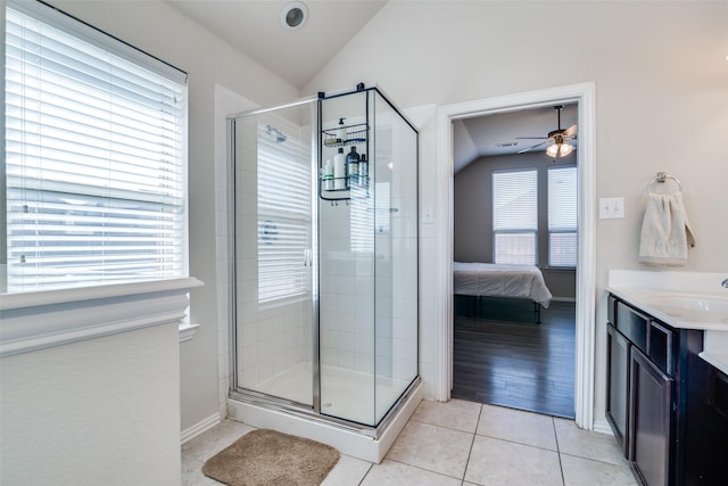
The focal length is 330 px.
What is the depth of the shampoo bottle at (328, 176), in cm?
226.4
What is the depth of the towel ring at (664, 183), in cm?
187.5
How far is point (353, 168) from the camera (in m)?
2.21
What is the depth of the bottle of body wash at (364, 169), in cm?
220.5
